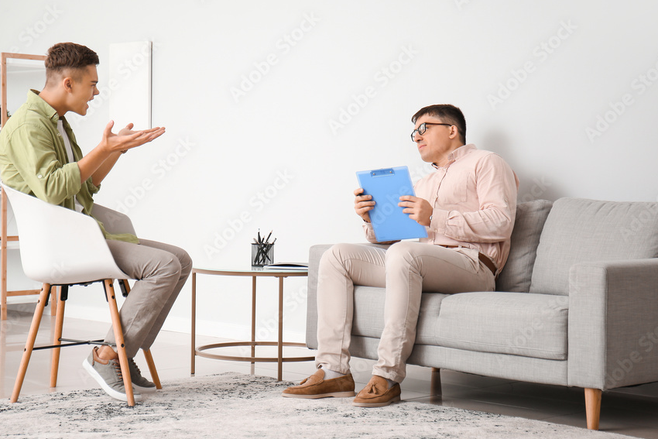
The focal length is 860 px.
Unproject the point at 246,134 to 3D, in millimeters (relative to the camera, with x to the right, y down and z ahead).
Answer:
(-467, -482, 4863)

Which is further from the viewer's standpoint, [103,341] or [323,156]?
[323,156]

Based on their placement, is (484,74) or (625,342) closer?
(625,342)

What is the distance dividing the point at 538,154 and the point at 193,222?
7.41ft

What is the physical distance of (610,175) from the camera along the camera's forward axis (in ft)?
11.4

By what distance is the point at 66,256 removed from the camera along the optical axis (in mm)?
2857

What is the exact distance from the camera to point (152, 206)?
211 inches

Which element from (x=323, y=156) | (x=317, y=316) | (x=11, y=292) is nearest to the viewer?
(x=317, y=316)

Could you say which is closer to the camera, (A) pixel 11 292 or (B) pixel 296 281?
(B) pixel 296 281

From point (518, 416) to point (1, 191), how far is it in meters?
3.89

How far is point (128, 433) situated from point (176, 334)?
2.47 meters

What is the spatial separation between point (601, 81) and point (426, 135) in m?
0.73

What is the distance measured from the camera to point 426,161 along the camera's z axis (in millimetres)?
3665

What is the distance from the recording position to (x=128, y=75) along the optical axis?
17.7 ft

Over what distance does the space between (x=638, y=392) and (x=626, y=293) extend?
3.03 ft

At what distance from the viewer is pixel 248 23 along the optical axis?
4.85m

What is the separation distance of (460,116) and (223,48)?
186 centimetres

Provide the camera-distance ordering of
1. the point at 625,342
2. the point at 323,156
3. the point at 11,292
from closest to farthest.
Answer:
the point at 625,342
the point at 323,156
the point at 11,292

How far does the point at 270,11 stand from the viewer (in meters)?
4.75

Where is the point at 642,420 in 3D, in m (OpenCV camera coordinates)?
(1.07, 0.68, 2.95)

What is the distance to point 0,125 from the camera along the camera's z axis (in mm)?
5714

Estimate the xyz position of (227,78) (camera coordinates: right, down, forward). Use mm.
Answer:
(-582, -811, 4941)

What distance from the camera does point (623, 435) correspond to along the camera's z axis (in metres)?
2.63
